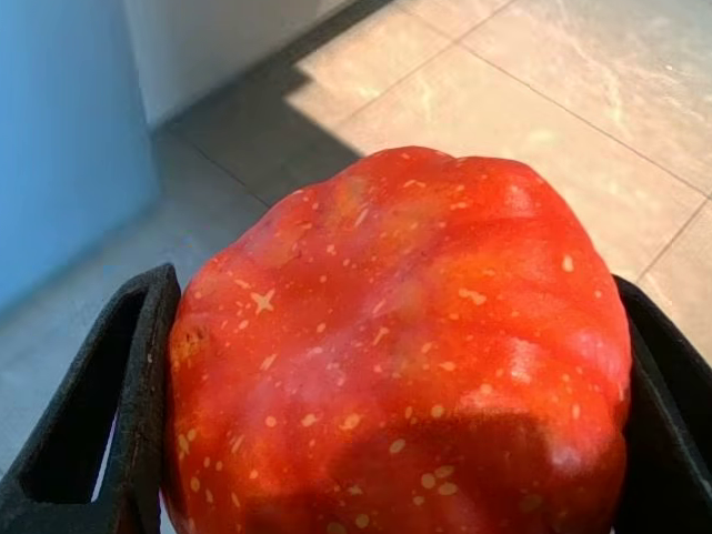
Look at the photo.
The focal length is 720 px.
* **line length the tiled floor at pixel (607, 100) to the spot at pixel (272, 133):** 2.2 feet.
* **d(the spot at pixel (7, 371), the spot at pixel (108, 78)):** 1.5 feet.
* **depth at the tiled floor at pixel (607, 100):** 4.8 feet.
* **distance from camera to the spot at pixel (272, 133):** 4.4 feet.
